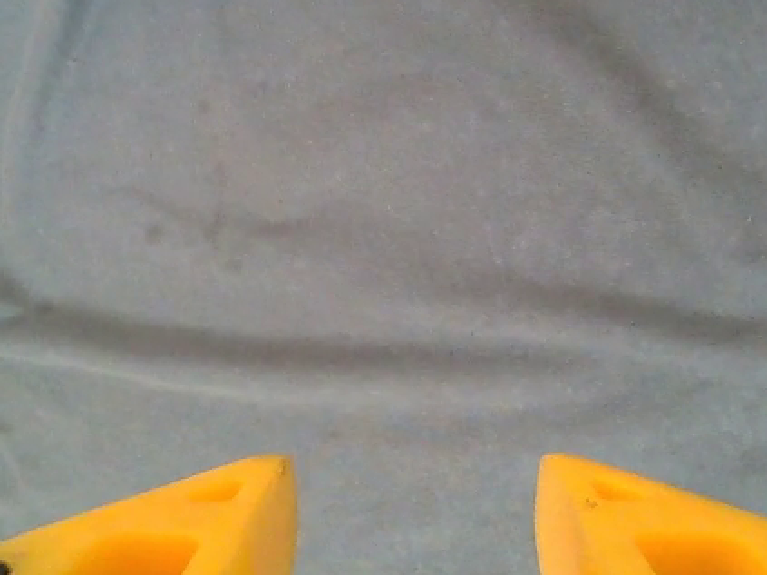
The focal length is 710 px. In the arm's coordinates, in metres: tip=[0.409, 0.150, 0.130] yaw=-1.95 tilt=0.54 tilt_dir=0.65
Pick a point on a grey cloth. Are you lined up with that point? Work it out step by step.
Grey cloth: at (416, 146)
Spot straight below the gripper: (602, 284)
Offset right in the picture ≈ -0.055 m
Offset up in the picture ≈ 0.035 m
Picture right, in the arm's axes = (cos(yaw), sin(yaw)) = (cos(-1.95), sin(-1.95)) = (-0.370, -0.929)
Picture up, in the arm's axes = (-sin(yaw), cos(yaw)) = (0.929, -0.370)
Move = offset right × picture right + offset up × picture up = -0.055 × (-0.370, -0.929) + 0.035 × (0.929, -0.370) = (0.053, 0.038) m
Target = tip + move = (0.409, 0.150) + (0.053, 0.038) = (0.462, 0.188) m
Length of the move = √(0.053² + 0.038²) = 0.065 m
Lined up (within 0.02 m)? 0.065 ≥ 0.02, so no
